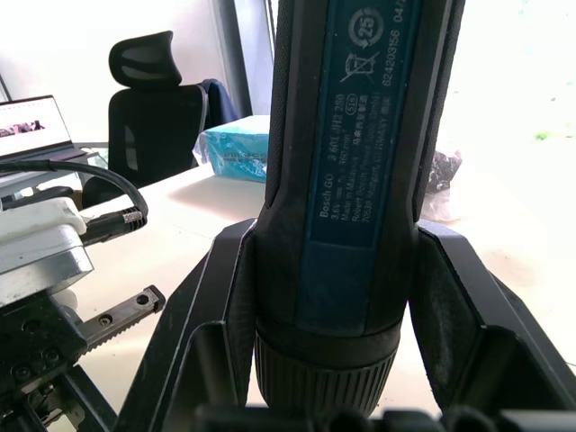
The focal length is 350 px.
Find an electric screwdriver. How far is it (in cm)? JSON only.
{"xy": [356, 96], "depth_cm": 6.2}
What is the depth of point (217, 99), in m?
1.042
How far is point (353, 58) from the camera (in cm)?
6.1
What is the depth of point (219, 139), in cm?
60.2
